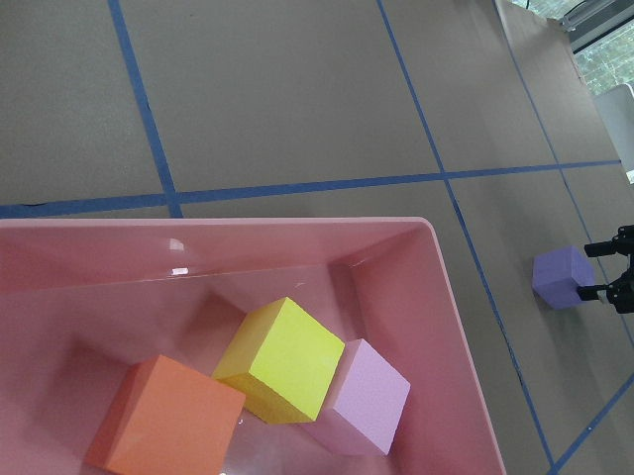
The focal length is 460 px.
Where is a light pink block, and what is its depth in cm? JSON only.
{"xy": [358, 421], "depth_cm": 33.0}
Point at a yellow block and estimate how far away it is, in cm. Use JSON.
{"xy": [280, 358], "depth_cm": 31.1}
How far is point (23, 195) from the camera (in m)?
0.303
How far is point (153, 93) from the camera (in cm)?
38.8
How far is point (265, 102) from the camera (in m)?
0.465
